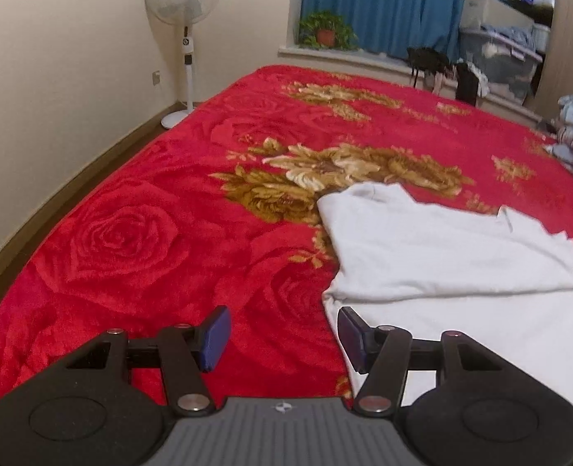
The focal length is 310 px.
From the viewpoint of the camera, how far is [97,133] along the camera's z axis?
1.346 metres

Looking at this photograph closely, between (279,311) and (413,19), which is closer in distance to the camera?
(279,311)

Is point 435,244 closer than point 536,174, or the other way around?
point 435,244

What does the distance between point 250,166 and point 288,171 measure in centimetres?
6.5

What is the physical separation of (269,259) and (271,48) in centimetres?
188.1

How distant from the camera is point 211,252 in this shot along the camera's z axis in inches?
13.51

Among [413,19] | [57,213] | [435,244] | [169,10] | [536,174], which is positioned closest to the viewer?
[435,244]

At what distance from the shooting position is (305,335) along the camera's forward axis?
0.887ft

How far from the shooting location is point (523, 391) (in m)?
0.051

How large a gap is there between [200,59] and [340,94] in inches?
49.77

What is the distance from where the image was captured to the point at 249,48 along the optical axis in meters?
1.755

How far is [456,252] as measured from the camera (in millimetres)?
360

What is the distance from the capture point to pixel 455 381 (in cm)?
6.2

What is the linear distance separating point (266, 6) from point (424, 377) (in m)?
2.075

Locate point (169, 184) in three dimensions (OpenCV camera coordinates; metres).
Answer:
(-0.180, -0.074, 0.446)

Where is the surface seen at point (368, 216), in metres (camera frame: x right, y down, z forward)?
(0.105, -0.021, 0.386)

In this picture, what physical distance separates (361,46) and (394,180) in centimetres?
223.6

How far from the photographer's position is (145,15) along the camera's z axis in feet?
4.504

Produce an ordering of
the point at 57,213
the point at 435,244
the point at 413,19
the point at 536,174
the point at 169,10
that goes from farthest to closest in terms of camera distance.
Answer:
1. the point at 413,19
2. the point at 169,10
3. the point at 57,213
4. the point at 536,174
5. the point at 435,244

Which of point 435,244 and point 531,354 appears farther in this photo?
point 435,244

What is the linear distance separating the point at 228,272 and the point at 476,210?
0.453 m

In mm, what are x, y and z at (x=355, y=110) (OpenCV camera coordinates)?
(211, -375, 877)

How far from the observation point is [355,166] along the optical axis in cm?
56.2
